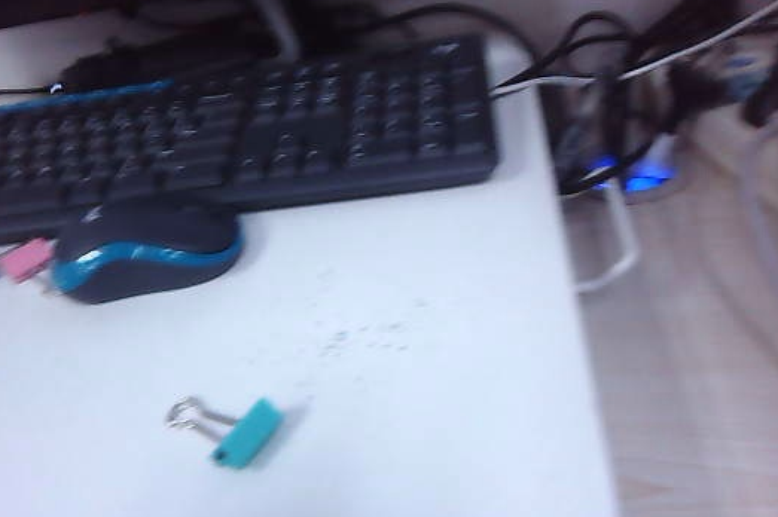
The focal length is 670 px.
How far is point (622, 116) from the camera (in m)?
0.433
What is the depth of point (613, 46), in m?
0.502
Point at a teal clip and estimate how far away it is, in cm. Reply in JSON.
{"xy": [249, 434], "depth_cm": 24.4}
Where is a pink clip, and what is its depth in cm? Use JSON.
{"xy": [24, 260], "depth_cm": 37.9}
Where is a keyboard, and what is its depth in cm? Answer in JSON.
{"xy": [365, 124], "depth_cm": 38.7}
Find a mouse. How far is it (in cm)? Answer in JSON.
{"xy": [127, 248], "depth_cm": 32.4}
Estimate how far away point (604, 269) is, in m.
0.379
